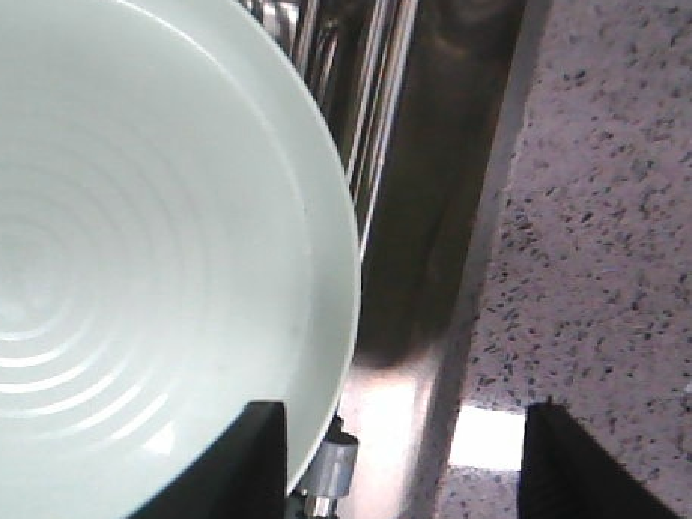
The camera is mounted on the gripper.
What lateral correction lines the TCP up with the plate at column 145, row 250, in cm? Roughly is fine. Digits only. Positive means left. 7
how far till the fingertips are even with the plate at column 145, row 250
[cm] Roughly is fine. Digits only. 9
